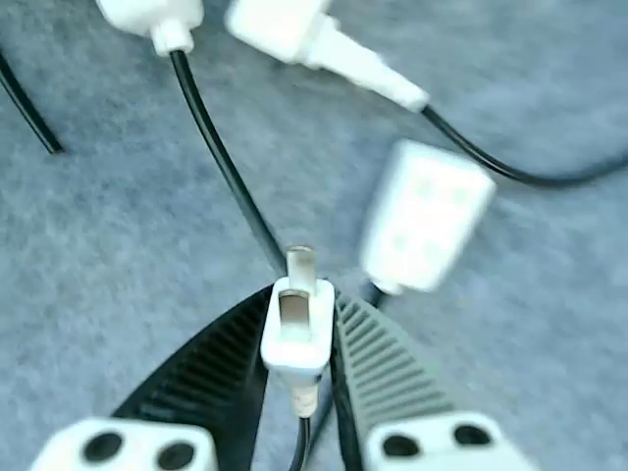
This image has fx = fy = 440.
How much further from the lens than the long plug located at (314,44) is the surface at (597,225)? Something like 2.0 inches.
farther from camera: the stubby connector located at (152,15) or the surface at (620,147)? the surface at (620,147)
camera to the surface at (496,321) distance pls The surface at (496,321) sits about 7.4 inches away.
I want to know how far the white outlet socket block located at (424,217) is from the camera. Somewhere near 5.7 inches.
